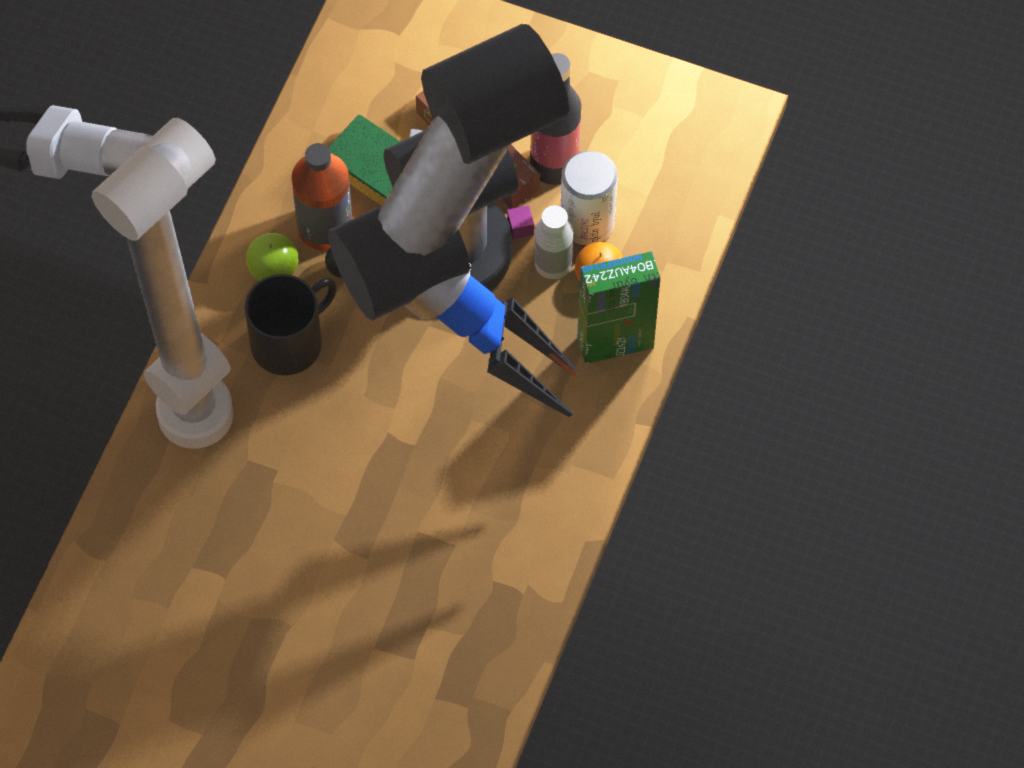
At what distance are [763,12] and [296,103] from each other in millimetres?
1157

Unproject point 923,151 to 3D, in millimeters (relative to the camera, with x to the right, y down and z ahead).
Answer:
(614, -347, 4824)

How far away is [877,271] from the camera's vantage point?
473.4 cm

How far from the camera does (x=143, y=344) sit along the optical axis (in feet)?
15.346

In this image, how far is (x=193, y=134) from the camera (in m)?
3.523

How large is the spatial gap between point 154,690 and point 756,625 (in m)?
1.115

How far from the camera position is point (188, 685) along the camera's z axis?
3661 millimetres

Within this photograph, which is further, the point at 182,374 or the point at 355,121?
the point at 355,121

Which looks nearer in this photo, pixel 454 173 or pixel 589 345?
pixel 454 173

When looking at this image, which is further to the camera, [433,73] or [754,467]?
[754,467]

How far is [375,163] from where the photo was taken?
12.874 feet

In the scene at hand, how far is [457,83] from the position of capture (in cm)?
333.8

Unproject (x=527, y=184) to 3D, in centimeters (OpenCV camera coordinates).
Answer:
(1.9, -24.1, 390.7)

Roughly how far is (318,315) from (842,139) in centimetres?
130.3

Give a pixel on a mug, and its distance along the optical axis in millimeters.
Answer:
(286, 322), 3860 millimeters

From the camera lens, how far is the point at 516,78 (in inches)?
131.74

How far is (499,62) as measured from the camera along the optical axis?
131.88 inches

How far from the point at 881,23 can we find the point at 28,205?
131.6 cm
